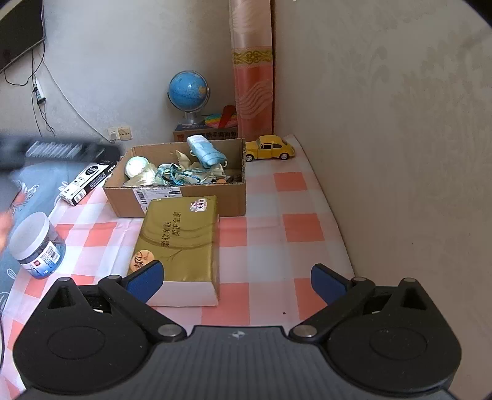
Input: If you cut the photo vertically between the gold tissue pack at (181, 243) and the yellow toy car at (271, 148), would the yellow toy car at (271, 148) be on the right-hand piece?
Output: yes
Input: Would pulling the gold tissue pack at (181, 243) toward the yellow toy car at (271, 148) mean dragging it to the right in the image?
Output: yes
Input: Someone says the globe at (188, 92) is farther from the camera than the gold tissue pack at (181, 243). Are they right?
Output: yes
